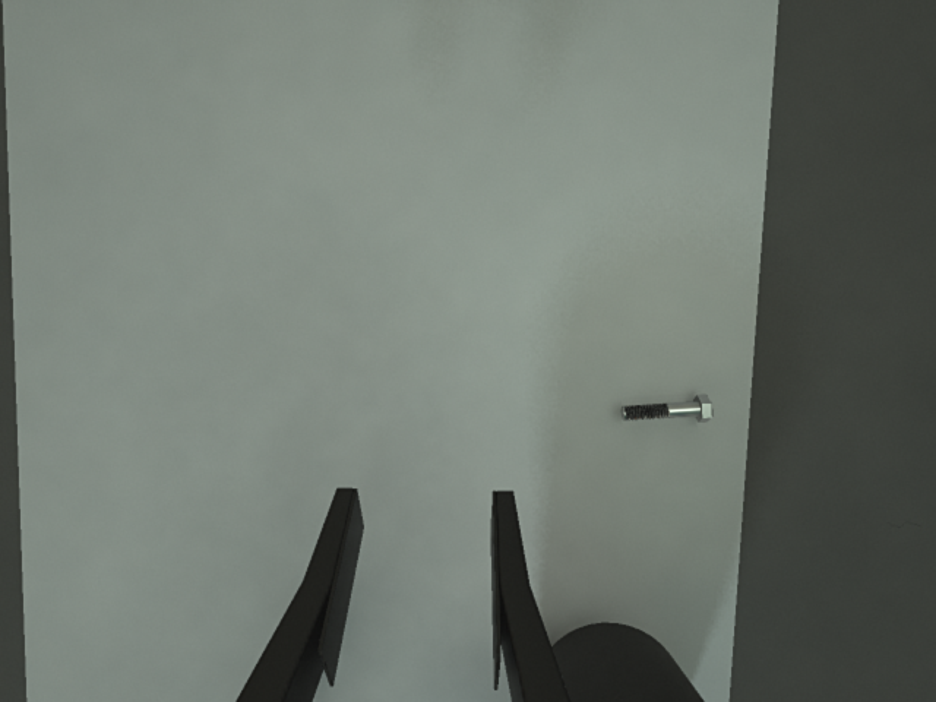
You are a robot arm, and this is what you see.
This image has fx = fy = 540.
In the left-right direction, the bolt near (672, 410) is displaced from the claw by 8.5 centimetres to the right.
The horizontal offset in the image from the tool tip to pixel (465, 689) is 0.9 centimetres to the right.
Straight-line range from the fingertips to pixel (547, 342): 10.4 centimetres.
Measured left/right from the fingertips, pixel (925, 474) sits 18.5 centimetres to the right.
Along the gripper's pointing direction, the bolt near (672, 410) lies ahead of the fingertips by 7.2 centimetres.
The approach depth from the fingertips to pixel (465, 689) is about 1.7 centimetres.
